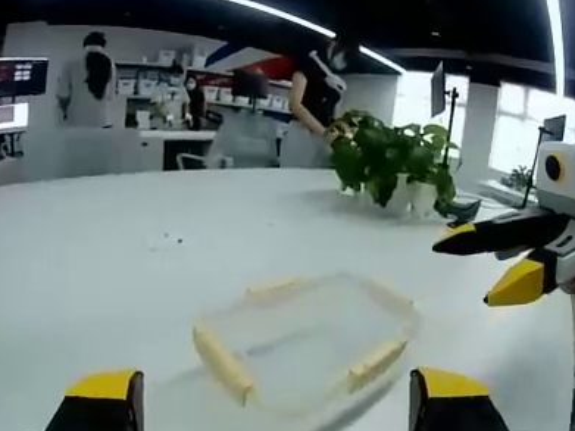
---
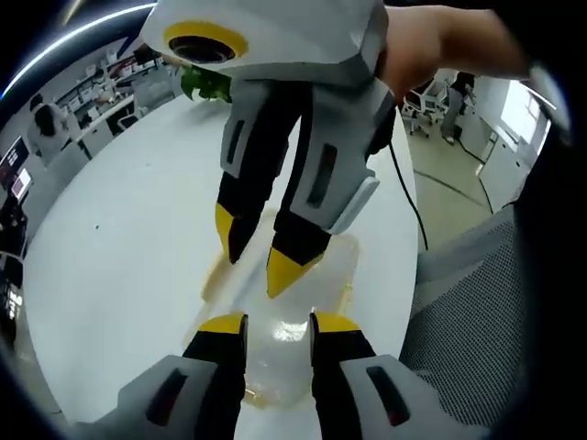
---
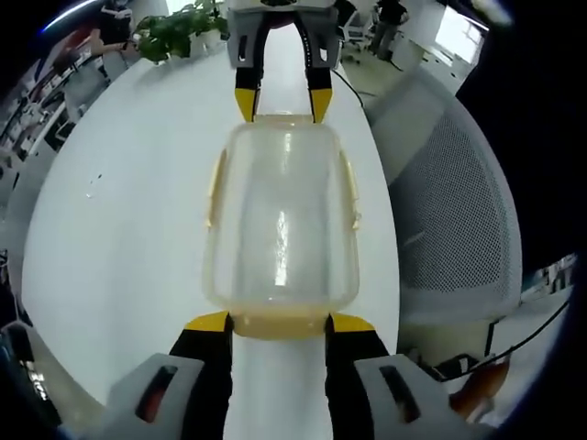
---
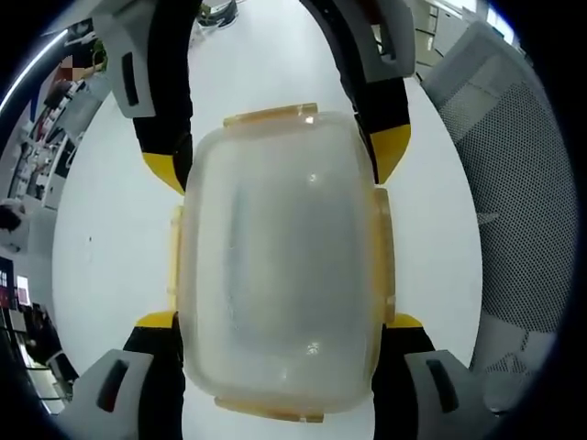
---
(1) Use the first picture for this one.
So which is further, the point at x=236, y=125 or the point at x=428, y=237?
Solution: The point at x=236, y=125
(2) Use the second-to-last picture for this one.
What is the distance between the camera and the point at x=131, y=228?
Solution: 241 mm
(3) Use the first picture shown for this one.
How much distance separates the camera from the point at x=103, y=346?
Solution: 241 mm
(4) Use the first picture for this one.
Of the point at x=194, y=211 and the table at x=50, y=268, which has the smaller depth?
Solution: The table at x=50, y=268
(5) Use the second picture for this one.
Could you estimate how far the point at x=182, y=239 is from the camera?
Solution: 265 mm
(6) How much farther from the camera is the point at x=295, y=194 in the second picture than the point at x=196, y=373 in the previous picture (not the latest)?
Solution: 38 mm
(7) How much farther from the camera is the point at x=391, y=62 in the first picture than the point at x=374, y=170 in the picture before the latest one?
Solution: 4763 mm
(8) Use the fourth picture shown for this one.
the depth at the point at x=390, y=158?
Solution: 85 mm
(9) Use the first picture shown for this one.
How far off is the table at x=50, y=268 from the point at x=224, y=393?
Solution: 319 mm
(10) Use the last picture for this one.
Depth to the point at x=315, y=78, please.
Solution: 205 mm
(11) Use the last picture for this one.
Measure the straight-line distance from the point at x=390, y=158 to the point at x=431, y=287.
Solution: 120 mm
